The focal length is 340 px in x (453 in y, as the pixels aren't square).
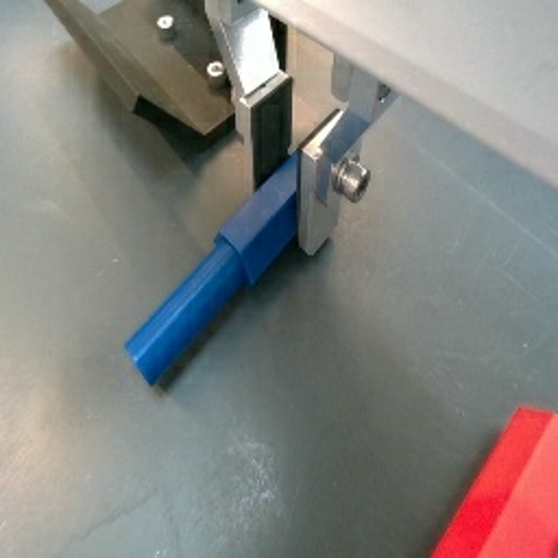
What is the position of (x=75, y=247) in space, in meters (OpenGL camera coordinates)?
(-0.090, 0.011, -0.153)

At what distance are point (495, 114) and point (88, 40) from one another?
0.544 ft

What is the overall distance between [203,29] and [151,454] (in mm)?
187

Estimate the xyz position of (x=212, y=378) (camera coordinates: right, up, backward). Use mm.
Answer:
(-23, -28, -128)

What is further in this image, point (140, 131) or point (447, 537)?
point (140, 131)

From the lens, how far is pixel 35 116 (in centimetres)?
19.1

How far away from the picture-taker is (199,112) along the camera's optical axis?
17.9 centimetres

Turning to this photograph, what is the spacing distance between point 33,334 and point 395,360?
14.4cm

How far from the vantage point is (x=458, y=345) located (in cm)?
13.1

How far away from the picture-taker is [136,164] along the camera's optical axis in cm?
17.4

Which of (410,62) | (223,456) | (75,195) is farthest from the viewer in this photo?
(75,195)

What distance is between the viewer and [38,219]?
0.527ft

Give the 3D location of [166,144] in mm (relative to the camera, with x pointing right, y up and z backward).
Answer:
(-56, 53, -179)

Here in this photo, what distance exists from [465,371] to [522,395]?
0.02 metres

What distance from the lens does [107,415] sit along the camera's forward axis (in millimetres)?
123

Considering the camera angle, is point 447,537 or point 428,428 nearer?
point 447,537

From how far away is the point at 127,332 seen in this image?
13.6 centimetres

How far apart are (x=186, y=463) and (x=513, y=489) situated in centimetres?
9.9

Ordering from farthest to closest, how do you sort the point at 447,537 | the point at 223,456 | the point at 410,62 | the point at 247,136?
the point at 247,136
the point at 223,456
the point at 447,537
the point at 410,62

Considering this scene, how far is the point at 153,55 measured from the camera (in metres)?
0.20

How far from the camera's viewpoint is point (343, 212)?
0.520 feet

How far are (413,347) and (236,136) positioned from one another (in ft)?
0.39
